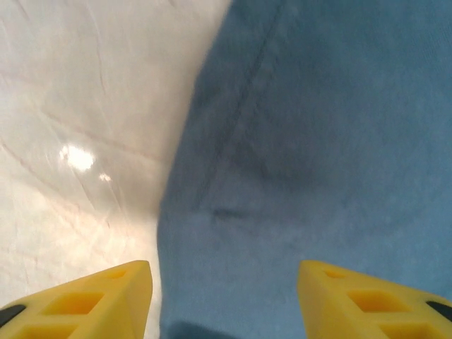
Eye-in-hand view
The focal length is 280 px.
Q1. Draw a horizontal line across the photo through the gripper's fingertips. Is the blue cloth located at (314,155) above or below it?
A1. above

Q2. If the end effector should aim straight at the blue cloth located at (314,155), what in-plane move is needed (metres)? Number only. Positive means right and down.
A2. 0.036, -0.030

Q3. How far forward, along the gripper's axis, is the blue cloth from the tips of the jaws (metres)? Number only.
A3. 0.032

